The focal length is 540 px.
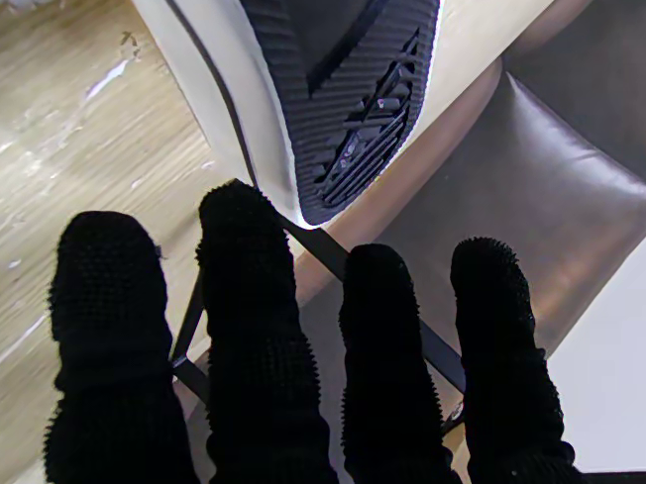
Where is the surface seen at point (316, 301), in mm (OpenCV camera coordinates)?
(-4, 51, 467)

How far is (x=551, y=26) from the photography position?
1.717 feet

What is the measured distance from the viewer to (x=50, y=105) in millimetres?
143

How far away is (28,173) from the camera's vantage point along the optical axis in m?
0.15

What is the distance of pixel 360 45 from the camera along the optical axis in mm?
115

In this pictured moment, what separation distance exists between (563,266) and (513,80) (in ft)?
0.61

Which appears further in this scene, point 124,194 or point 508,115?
point 508,115

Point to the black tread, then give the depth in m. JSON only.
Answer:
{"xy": [337, 39], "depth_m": 0.107}

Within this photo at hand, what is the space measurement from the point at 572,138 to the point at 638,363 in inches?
8.49

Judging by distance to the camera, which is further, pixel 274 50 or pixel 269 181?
pixel 269 181

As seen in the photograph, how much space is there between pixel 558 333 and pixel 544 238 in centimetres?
8.6

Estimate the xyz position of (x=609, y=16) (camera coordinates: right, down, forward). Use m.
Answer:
(0.291, -0.229, 0.528)

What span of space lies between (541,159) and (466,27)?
18.1 cm

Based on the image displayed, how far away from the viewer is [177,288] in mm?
298

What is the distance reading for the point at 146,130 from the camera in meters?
0.18

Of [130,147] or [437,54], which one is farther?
[437,54]

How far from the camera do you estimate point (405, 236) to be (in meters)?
0.48

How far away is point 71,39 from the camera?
13.4cm
